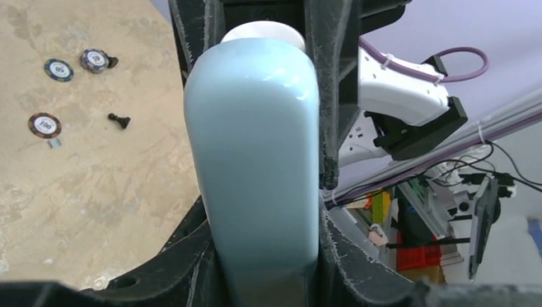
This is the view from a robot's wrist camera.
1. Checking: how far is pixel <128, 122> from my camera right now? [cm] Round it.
61 centimeters
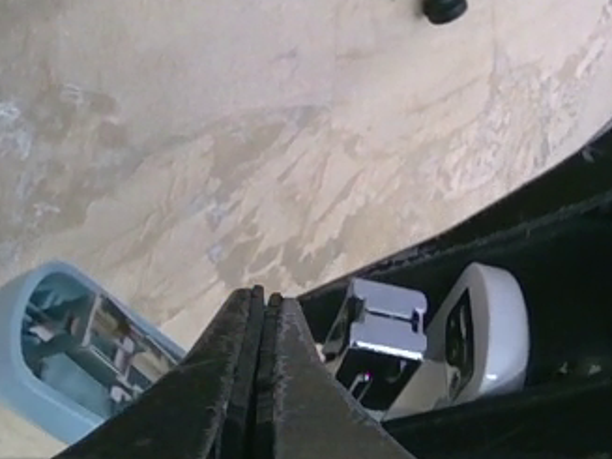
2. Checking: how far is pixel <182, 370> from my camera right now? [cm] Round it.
10 centimeters
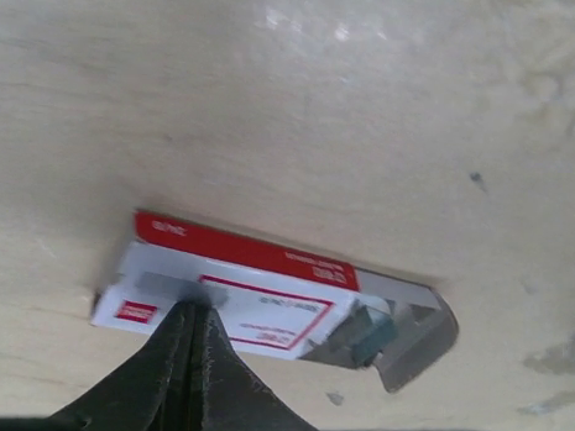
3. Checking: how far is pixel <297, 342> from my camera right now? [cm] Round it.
17 centimeters
